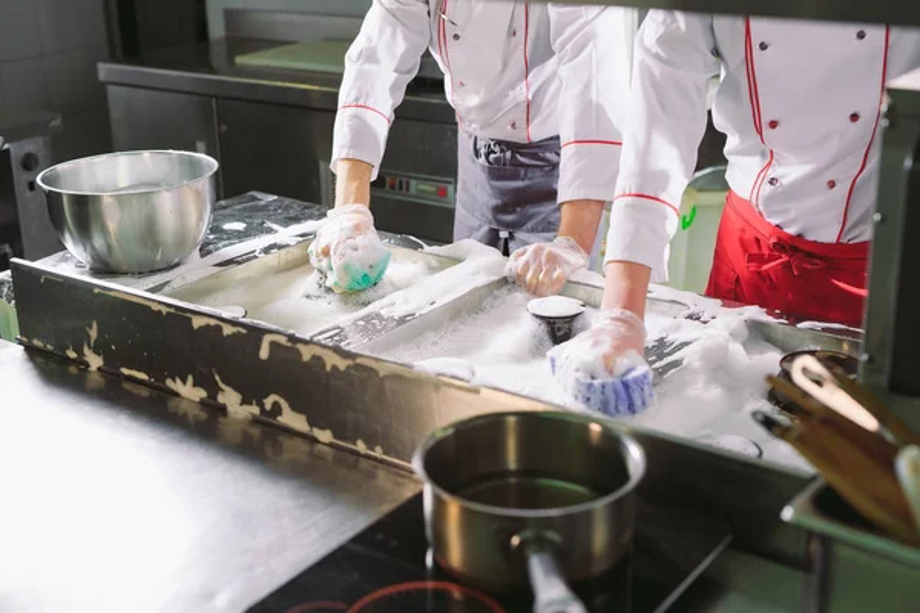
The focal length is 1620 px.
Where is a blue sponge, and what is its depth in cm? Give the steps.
Position in the image: (614, 391)
Opposite edges: (552, 373), (653, 394)
Apparent size = sqrt((653 - 552)^2 + (394 - 373)^2) = 103 px
True size: about 13.0 cm
Distance from the camera = focal length * true size / apparent size = 1620 * 13.0 / 103 = 204.5 cm
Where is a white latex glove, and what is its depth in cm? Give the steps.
Position in the image: (601, 348)
Opposite edges: (554, 371), (644, 327)
Apparent size = sqrt((644 - 554)^2 + (371 - 327)^2) = 100 px
True size: about 13.0 cm
Distance from the camera = focal length * true size / apparent size = 1620 * 13.0 / 100 = 210.6 cm
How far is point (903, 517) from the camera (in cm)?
152.4
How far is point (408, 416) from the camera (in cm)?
201.6
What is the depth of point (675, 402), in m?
2.091
